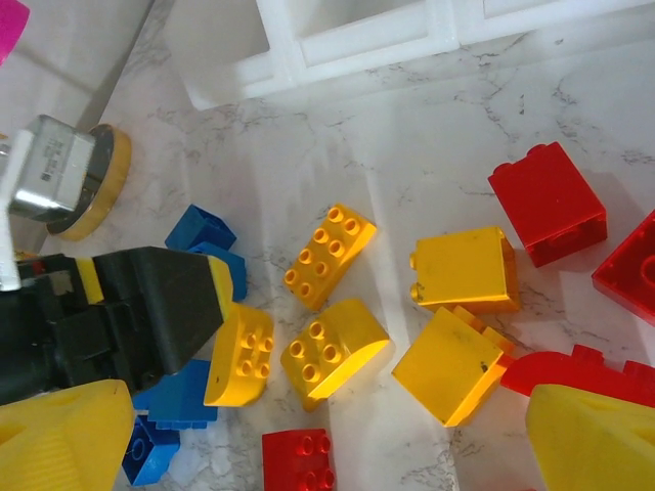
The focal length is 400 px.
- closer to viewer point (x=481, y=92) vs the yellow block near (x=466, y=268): The yellow block near (x=466, y=268).
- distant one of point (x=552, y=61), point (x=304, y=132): Point (x=304, y=132).
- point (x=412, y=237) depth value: 23.1cm.
